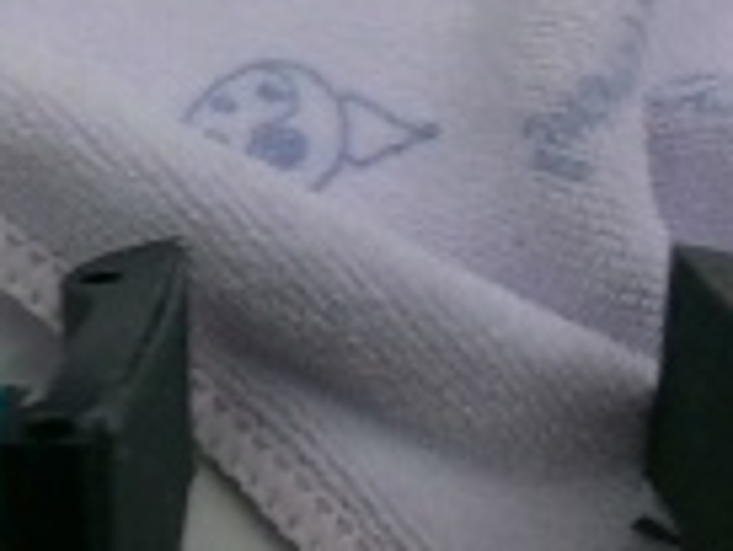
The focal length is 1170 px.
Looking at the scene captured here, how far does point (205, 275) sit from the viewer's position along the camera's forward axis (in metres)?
0.094

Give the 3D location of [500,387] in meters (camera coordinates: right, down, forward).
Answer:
(0.011, 0.009, 0.095)

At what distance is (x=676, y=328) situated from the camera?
0.095m

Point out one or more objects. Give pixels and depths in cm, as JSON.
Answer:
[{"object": "stitched hem", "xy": [307, 446], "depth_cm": 9.2}]

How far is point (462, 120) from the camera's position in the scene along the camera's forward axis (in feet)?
0.397

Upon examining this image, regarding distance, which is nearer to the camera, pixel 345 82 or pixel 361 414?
pixel 361 414

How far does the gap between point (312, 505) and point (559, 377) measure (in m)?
0.023

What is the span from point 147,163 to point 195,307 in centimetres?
1.2

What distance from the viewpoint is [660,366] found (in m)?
0.098

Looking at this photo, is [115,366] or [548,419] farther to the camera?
[548,419]

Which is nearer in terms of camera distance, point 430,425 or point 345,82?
point 430,425

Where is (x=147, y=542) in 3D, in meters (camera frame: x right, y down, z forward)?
(-0.015, 0.018, 0.076)

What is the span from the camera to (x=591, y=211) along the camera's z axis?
11.2 centimetres

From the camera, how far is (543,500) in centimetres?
9.6

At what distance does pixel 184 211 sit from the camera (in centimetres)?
9.4

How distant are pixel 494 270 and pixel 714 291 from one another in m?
0.024

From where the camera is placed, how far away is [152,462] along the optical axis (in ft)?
0.253

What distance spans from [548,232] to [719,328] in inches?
1.02
